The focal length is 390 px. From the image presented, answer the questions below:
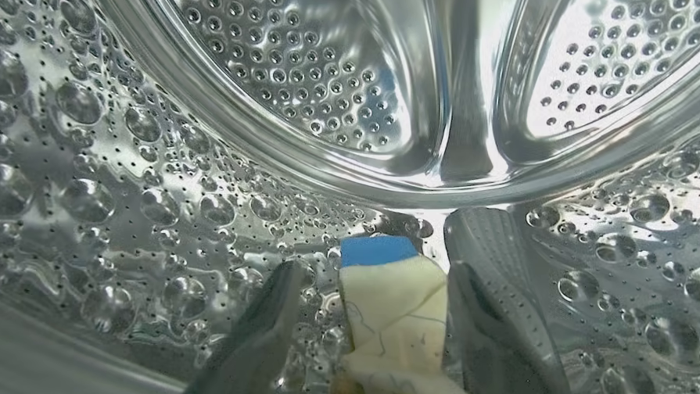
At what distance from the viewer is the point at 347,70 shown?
0.309 metres

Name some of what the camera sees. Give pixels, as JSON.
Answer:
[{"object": "clothes", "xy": [393, 304]}]

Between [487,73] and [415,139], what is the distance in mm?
78

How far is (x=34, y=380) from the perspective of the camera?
0.088 m

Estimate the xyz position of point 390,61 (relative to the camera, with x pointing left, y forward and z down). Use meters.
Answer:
(-0.032, 0.296, -0.104)

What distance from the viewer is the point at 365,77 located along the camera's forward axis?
30.9 centimetres

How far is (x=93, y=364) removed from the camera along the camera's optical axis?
4.11 inches

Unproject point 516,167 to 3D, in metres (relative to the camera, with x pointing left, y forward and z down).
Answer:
(-0.145, 0.324, -0.025)

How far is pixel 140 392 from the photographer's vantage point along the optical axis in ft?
0.346

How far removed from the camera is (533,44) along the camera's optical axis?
272mm

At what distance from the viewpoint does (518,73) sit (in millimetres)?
283

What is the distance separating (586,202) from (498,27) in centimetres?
15.4

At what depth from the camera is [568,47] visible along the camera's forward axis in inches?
10.90

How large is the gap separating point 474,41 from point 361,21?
0.270ft
